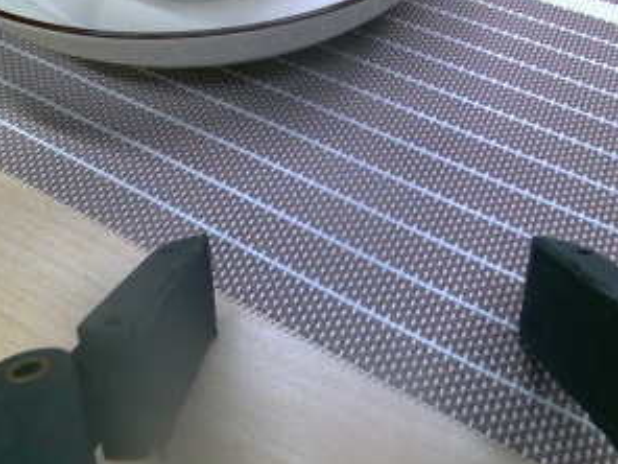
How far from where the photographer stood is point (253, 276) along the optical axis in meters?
0.112

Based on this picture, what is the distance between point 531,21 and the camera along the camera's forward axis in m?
0.159

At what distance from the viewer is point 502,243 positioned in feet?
0.376

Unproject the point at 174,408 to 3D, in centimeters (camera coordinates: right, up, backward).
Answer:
(-2.2, -2.9, -7.5)

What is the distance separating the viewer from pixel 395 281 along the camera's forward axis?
0.110 m

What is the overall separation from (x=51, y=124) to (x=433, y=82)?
0.119 metres

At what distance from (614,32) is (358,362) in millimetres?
149

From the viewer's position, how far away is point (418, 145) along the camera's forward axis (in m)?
0.132

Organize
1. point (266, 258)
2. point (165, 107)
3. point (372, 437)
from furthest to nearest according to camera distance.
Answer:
1. point (165, 107)
2. point (266, 258)
3. point (372, 437)

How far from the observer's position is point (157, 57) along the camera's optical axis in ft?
0.386

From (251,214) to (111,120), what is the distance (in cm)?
5.6

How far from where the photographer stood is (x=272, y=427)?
9.5cm

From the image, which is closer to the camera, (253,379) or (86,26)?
(253,379)

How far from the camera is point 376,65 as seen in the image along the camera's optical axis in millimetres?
149

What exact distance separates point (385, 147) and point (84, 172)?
0.086 m

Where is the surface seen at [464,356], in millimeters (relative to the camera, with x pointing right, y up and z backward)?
(35, -28, -101)

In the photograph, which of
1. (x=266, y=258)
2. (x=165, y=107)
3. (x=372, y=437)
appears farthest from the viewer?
(x=165, y=107)

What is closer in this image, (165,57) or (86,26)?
(165,57)

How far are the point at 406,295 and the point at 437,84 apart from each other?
2.91 inches

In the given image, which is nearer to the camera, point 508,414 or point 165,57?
point 508,414

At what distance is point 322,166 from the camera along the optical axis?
5.07 inches

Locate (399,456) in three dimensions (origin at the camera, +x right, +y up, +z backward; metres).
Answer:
(0.019, -0.046, -0.091)

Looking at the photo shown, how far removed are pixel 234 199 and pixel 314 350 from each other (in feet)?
0.153
